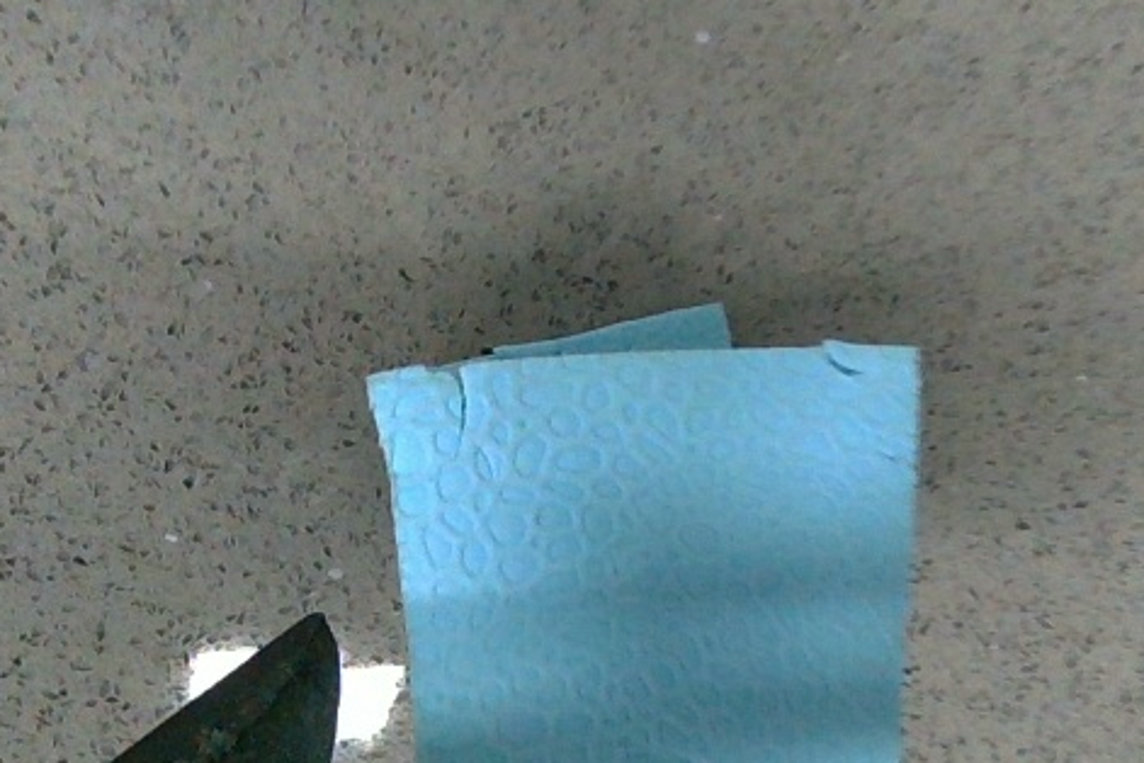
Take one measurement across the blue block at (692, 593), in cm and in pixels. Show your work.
True size ≈ 5.5 cm
Opposite edges: (408, 621), (906, 573)
Size in pixels = √((906 - 408)² + (621 - 573)²) = 500 px
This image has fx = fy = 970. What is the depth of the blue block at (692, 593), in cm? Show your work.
Distance from the camera = focal length × true size / size in pixels = 970 × 5.5 / 500 = 10.7 cm
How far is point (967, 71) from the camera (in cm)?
23.6
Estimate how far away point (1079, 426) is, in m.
0.246
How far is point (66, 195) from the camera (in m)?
0.201
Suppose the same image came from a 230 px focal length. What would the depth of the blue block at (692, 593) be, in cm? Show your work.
Distance from the camera = focal length × true size / size in pixels = 230 × 5.5 / 500 = 2.5 cm
